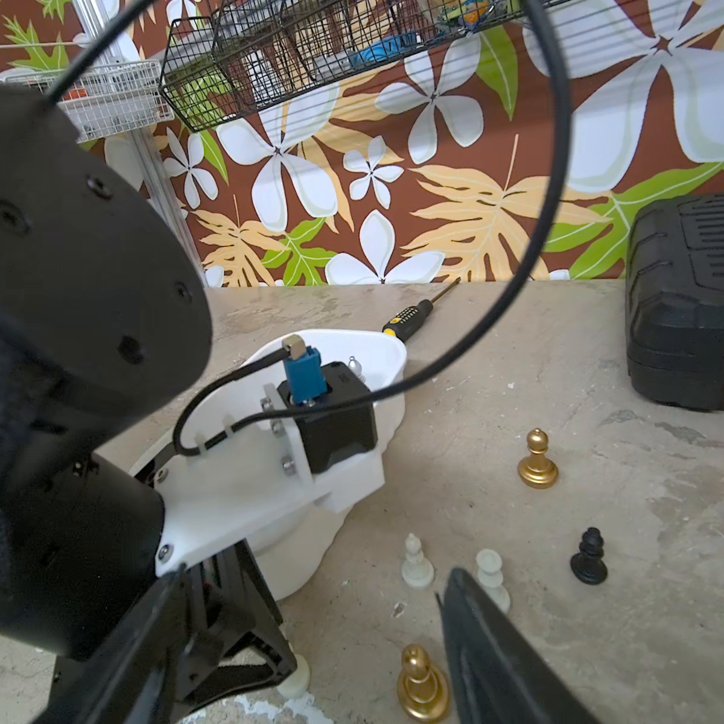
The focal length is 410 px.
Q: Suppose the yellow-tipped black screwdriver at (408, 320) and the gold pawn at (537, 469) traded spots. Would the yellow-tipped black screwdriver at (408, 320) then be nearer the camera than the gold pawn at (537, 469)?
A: yes
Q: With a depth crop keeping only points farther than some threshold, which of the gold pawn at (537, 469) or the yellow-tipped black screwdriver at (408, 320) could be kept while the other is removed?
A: the yellow-tipped black screwdriver
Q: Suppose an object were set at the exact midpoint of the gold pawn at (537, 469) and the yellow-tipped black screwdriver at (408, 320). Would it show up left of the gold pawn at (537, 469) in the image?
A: yes
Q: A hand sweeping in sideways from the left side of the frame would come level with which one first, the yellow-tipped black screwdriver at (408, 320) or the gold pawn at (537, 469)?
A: the yellow-tipped black screwdriver
